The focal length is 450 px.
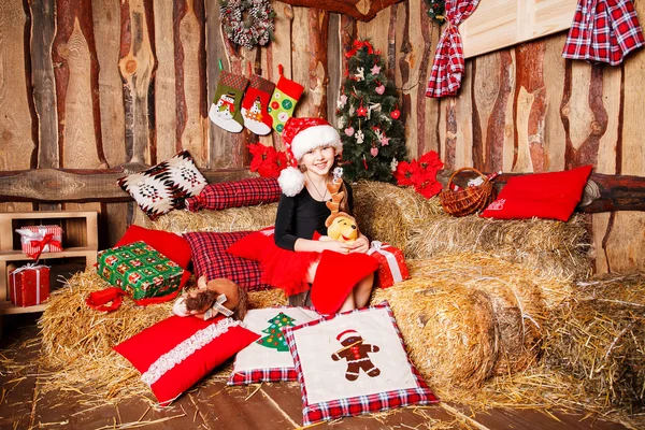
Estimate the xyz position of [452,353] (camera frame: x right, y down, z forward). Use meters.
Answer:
(0.55, 0.59, 1.92)

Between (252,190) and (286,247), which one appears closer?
(286,247)

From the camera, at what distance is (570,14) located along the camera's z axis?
2816 mm

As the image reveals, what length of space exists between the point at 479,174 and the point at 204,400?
8.29 feet

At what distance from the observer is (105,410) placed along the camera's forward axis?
1860 millimetres

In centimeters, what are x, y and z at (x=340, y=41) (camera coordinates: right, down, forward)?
(19, -184, 477)

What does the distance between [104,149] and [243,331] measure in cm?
236

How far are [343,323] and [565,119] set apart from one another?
7.04 ft

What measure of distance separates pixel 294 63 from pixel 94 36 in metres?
1.79

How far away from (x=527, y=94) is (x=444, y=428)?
101 inches

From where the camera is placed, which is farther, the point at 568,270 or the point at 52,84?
the point at 52,84

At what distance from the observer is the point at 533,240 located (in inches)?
100

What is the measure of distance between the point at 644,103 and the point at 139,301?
3068 mm

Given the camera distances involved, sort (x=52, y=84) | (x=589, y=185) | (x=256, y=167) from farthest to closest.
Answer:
1. (x=256, y=167)
2. (x=52, y=84)
3. (x=589, y=185)

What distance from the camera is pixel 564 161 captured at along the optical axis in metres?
3.05

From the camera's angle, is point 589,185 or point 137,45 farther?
point 137,45

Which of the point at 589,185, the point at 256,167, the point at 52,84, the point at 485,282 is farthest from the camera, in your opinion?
the point at 256,167

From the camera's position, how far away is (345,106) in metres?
4.35

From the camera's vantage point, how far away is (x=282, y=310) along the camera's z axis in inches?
96.3

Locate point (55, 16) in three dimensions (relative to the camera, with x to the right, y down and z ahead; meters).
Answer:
(-2.08, -1.55, 3.50)

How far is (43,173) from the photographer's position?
11.3ft

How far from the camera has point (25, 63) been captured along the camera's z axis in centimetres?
342

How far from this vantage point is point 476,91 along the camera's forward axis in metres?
3.74
